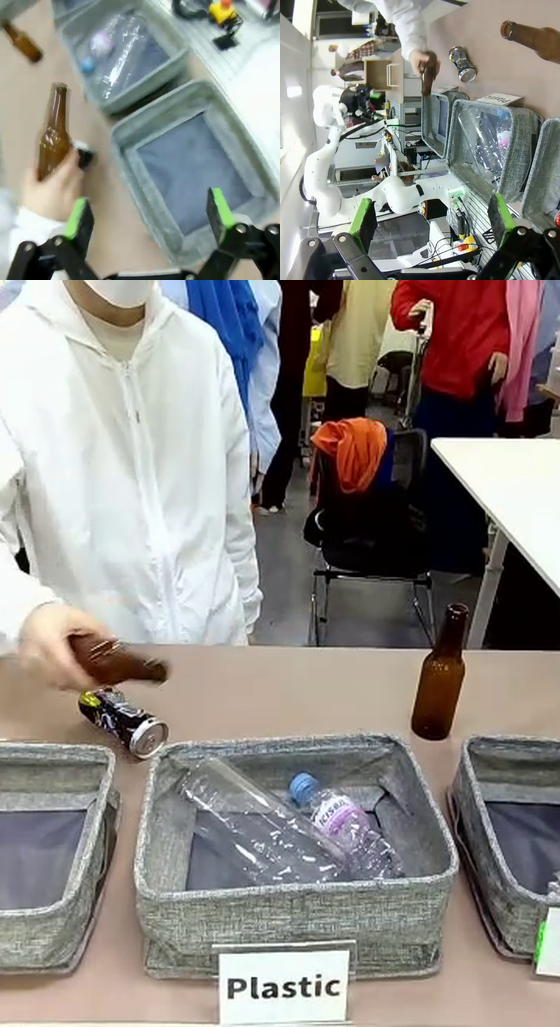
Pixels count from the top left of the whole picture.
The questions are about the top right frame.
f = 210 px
<question>Okay, the black can near [464, 64] versus point [504, 26]: which one's closer to the camera? Format: JSON</question>
<answer>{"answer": "point [504, 26]"}</answer>
<question>What's the range from the camera to point [420, 235] (m)? Roughly is fine. Format: JSON</question>
<answer>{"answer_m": 3.9}</answer>
<question>Checking: how far is point [349, 36] from my camera right now (m)? Roughly is fine. Format: JSON</question>
<answer>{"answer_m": 5.2}</answer>
<question>Quick sanity check: point [285, 48] more than 1 metre out from the camera? Format: JSON</question>
<answer>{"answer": true}</answer>
<question>For this image, determine the depth of point [302, 20]. Answer in m. Roughly is fine. Format: JSON</question>
<answer>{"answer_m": 4.5}</answer>
<question>Which of point [360, 57] and point [509, 72] is at the greater distance from the camera? Format: JSON</question>
<answer>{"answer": "point [360, 57]"}</answer>
<question>Next, the distance between point [509, 72] and the black can near [464, 64]. Answer in m. Roughly is fine. Format: JSON</question>
<answer>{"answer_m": 0.2}</answer>
